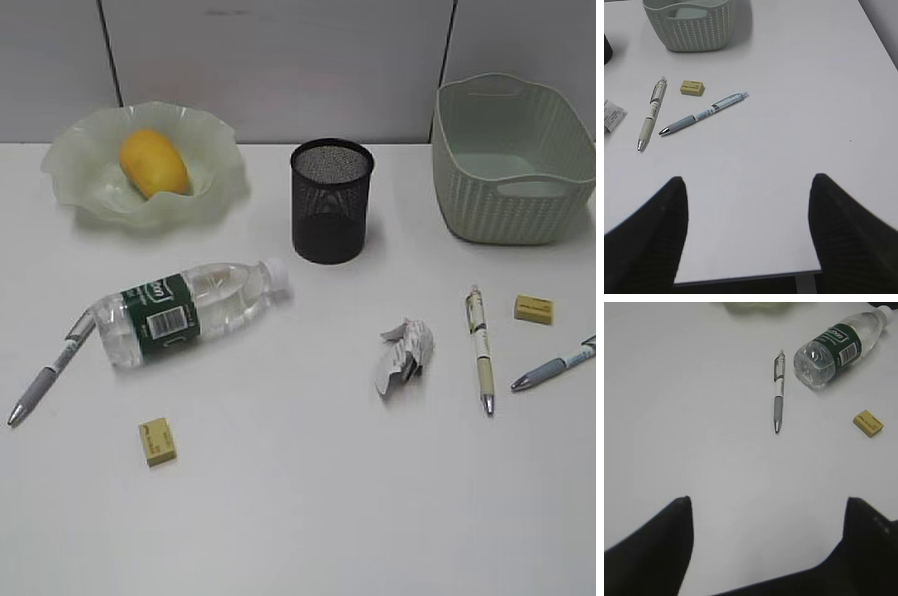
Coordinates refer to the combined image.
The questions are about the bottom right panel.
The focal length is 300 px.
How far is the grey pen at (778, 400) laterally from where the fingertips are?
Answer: Close to 2.0 cm right.
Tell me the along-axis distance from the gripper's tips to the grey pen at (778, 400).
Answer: About 30.2 cm along the axis.
